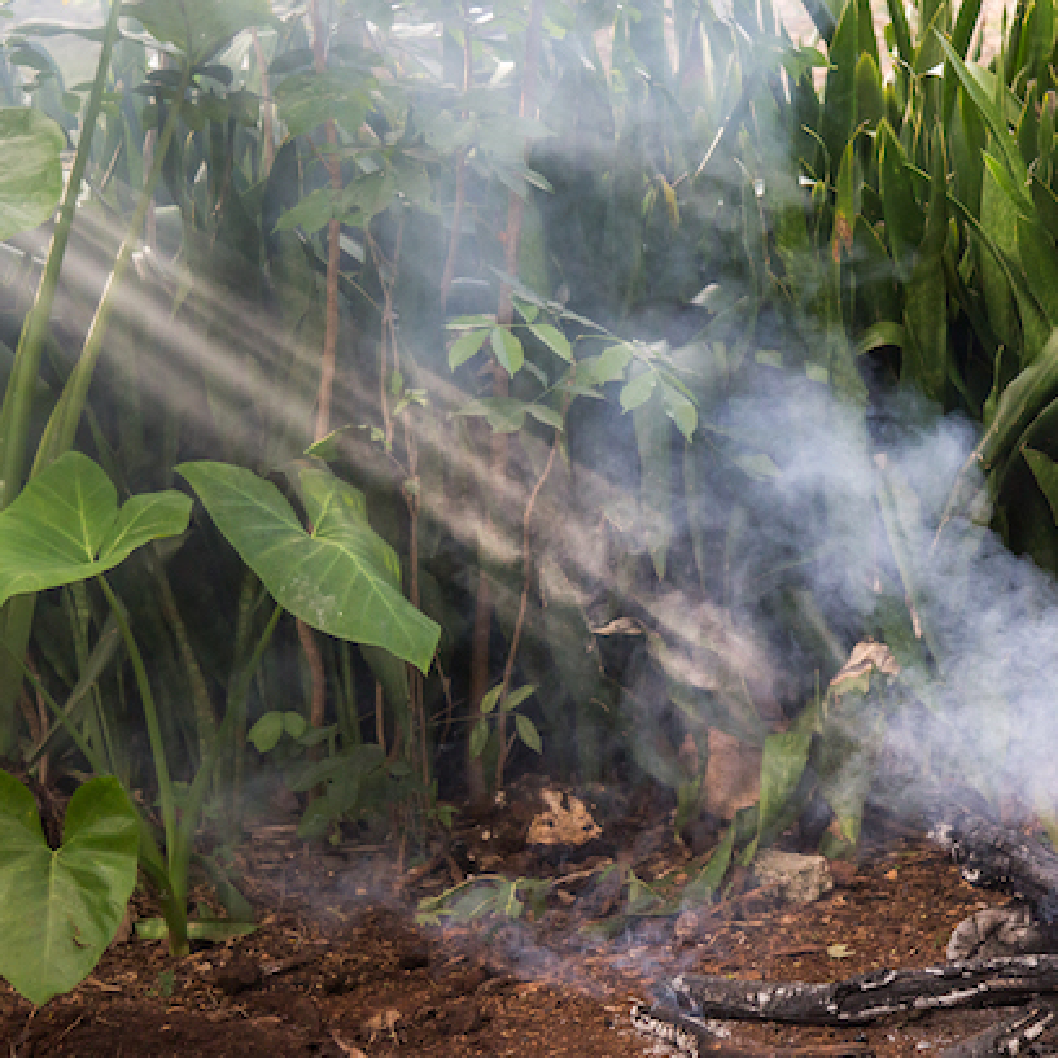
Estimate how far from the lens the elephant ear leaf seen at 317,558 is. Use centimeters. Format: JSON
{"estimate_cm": 146.6}

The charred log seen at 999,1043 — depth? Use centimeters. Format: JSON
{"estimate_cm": 144.9}

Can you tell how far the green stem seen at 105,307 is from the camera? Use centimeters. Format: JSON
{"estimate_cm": 172.1}

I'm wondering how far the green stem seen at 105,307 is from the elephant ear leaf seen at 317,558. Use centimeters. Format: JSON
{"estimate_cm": 49.9}

